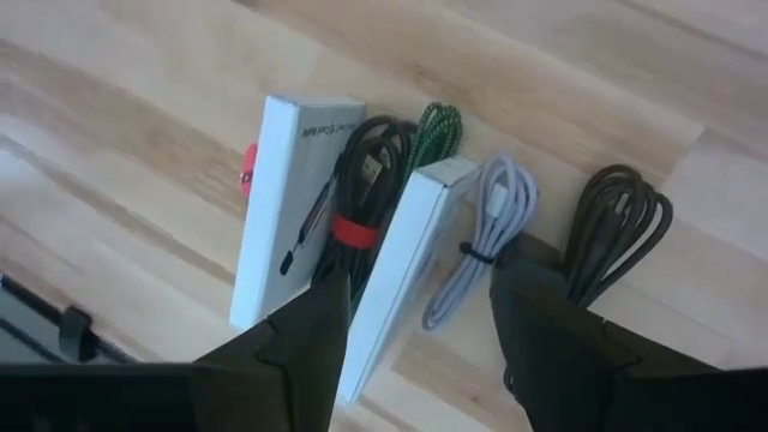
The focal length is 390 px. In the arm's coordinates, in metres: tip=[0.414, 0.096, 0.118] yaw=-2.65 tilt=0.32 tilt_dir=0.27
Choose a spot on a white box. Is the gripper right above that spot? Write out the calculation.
White box: at (441, 181)
Spot straight below the gripper: (472, 190)
Offset right in the image ≈ -0.004 m
Offset up in the image ≈ 0.019 m
Image right, in the arm's axes = (cos(yaw), sin(yaw)) = (cos(-2.65), sin(-2.65)) = (-0.882, -0.472)
Image up, in the arm's axes = (-sin(yaw), cos(yaw)) = (0.472, -0.882)
Move = offset right * image right + offset up * image up = -0.004 * (-0.882, -0.472) + 0.019 * (0.472, -0.882) = (0.012, -0.015) m
New position = tip + move = (0.414, 0.096) + (0.012, -0.015) = (0.426, 0.081) m
Length of the move = sqrt(0.012^2 + (-0.015)^2) = 0.019 m
Lined up (within 0.02 m)? 0.019 < 0.02, so yes
